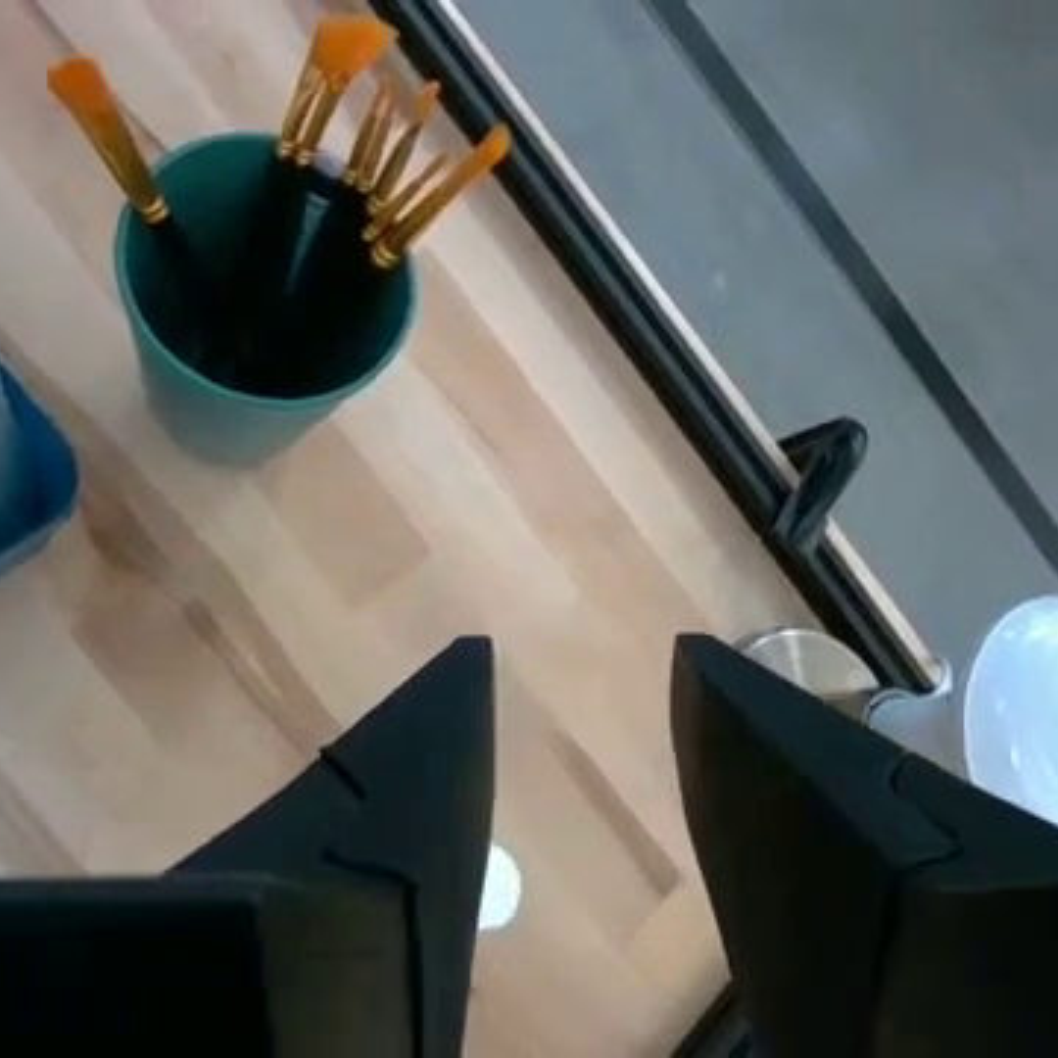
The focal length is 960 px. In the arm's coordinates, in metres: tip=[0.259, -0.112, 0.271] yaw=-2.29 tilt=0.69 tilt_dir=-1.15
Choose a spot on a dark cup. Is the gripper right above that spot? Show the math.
Dark cup: pixel (260, 295)
Going straight down, the gripper lands at: (299, 745)
Error right in the picture ≈ -0.031 m
Error up in the picture ≈ 0.145 m
Picture right, in the arm's axes = (cos(yaw), sin(yaw)) = (cos(-2.29), sin(-2.29)) = (-0.659, -0.752)
Picture up, in the arm's axes = (-sin(yaw), cos(yaw)) = (0.752, -0.659)
Move = error right * picture right + error up * picture up = -0.031 * (-0.659, -0.752) + 0.145 * (0.752, -0.659) = (0.129, -0.072) m
Goal = tip + move = (0.259, -0.112) + (0.129, -0.072) = (0.388, -0.184) m
Length of the move = sqrt(0.129^2 + (-0.072)^2) = 0.148 m
Lined up (within 0.02 m)? 0.148 >= 0.02, so no
